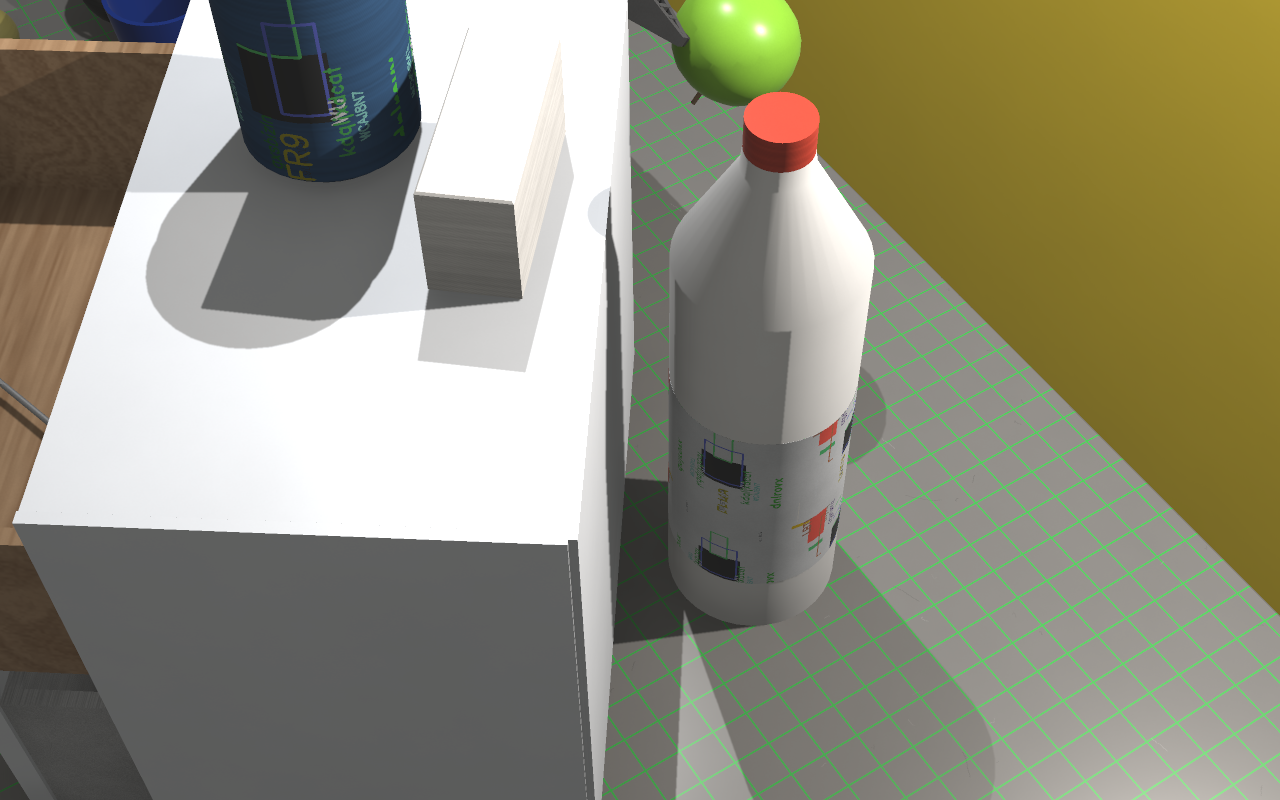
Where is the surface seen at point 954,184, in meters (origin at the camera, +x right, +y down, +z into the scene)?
(0.224, -0.153, 1.240)

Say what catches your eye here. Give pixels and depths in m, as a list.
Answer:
- bottle [763,372]: 0.744 m

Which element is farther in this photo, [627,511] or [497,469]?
[627,511]

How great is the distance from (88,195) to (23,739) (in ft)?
0.95

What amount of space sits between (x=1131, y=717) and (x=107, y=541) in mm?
508

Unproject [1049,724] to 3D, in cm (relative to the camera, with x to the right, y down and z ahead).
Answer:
(20.4, 16.1, 86.7)

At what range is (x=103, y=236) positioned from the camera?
35.28 inches

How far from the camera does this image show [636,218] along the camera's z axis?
109.0cm

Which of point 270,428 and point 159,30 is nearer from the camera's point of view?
point 270,428

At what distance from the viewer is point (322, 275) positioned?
70.9cm

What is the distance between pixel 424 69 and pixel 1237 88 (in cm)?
45.4

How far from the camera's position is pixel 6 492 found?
0.80 meters

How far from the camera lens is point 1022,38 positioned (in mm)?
1099

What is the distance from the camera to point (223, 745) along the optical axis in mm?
761

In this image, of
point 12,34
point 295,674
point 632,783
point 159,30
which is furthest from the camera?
point 12,34

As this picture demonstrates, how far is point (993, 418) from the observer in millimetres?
988

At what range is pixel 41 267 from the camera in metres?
0.88

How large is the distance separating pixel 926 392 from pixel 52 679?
496 mm
